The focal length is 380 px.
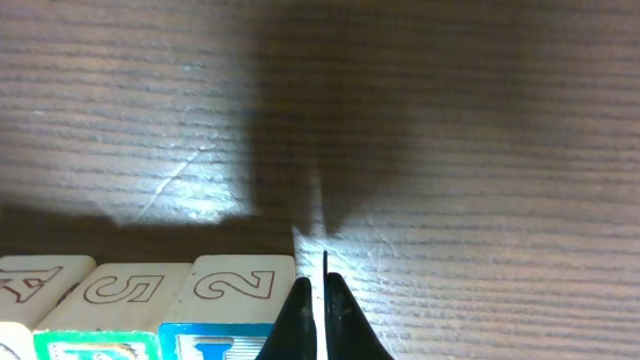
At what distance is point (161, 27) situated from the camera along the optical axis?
0.302 ft

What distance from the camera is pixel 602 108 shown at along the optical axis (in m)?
0.10

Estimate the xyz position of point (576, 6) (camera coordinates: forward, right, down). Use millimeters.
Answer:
(92, 63, -43)

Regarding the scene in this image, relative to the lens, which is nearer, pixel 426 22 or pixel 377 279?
pixel 426 22

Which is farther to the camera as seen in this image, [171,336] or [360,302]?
[360,302]

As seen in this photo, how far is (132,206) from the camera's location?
0.353ft

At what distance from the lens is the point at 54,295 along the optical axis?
95 millimetres

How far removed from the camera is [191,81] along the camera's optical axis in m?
0.10

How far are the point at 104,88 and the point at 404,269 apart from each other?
9.9 centimetres

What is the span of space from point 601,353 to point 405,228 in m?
0.08

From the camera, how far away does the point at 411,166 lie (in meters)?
0.10

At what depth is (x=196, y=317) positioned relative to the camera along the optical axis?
86mm

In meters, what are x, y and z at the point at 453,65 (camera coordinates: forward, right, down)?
(0.096, 0.034, -0.029)

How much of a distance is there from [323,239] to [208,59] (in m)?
0.06

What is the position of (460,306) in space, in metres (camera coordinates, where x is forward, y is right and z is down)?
(0.119, 0.044, 0.039)

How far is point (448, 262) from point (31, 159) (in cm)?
12.5

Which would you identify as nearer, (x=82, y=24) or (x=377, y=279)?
(x=82, y=24)

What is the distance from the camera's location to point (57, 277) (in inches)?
3.95

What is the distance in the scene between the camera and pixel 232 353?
3.41 inches

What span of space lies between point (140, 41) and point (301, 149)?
0.163ft

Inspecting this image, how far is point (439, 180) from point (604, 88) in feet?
0.16
